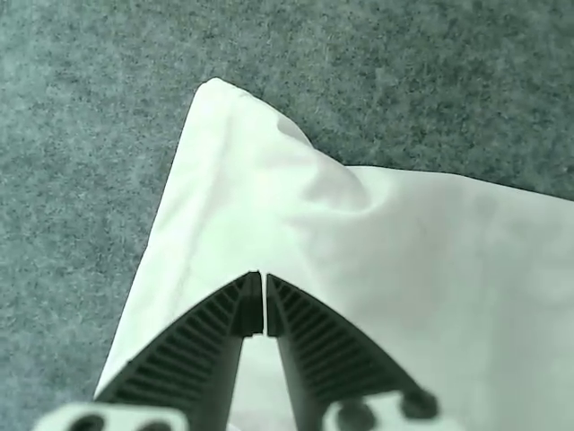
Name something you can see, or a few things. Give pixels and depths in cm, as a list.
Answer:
- shirt (377,250): 17.8 cm

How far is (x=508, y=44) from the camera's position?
185 millimetres

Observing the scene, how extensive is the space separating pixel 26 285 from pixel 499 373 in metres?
0.21

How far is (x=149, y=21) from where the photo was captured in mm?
182

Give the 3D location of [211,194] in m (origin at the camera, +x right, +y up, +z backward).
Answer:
(-0.033, 0.010, -0.180)

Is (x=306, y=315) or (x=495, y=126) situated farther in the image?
(x=495, y=126)

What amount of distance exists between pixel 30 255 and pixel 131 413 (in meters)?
0.14

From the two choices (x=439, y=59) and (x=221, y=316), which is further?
(x=439, y=59)

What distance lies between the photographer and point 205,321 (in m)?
0.10

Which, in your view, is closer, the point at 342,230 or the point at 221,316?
the point at 221,316

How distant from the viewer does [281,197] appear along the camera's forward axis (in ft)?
0.58

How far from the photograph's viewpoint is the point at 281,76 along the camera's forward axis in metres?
0.18

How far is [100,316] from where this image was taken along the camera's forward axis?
0.585 feet

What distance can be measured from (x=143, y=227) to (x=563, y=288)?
0.625ft

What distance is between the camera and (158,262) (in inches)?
7.05

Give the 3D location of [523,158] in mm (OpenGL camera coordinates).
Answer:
(108, 26, -184)

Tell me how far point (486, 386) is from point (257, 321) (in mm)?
126

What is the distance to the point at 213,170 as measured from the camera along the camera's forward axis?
0.18 metres
